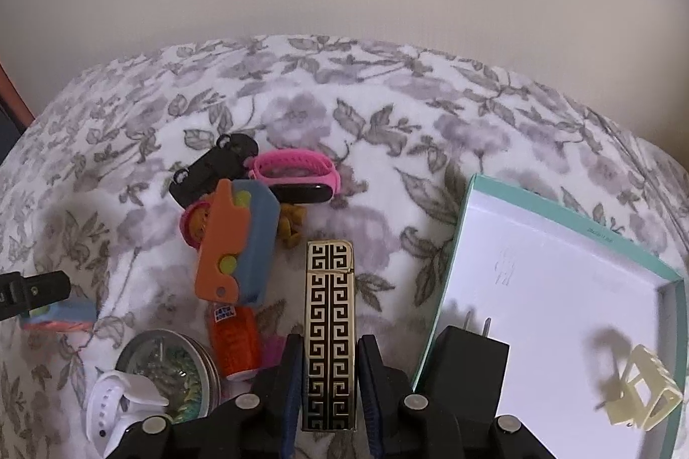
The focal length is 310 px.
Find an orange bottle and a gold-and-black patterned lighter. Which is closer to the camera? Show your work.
Orange bottle: pixel (230, 324), depth ≈ 16.5 cm
Gold-and-black patterned lighter: pixel (328, 387), depth ≈ 10.3 cm
Depths: 10.3 < 16.5
Closer: gold-and-black patterned lighter
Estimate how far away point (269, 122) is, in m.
0.25
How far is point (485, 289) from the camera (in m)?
0.17
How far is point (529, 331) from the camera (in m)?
0.16
